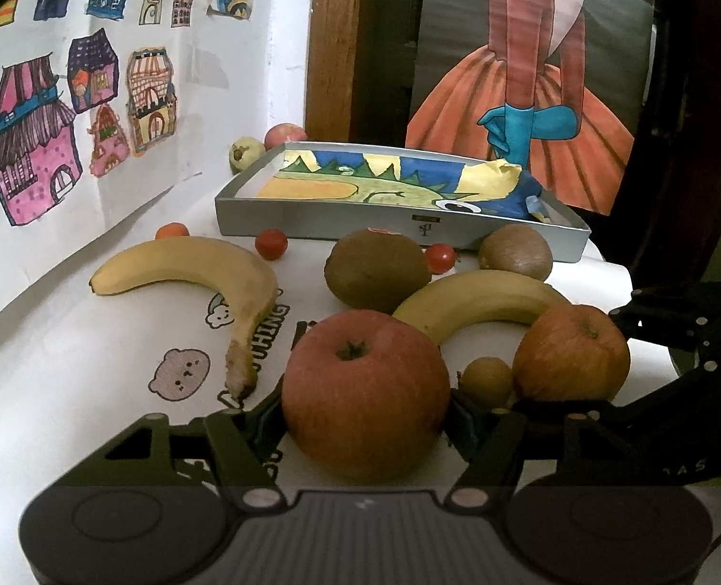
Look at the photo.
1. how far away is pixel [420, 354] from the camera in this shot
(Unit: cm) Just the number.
12.1
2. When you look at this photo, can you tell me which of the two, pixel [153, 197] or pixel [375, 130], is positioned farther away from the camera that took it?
pixel [375, 130]
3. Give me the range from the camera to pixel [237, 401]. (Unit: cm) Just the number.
16.4
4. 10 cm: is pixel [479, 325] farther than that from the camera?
yes
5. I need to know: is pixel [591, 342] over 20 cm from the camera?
no
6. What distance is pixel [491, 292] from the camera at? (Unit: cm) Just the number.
21.5
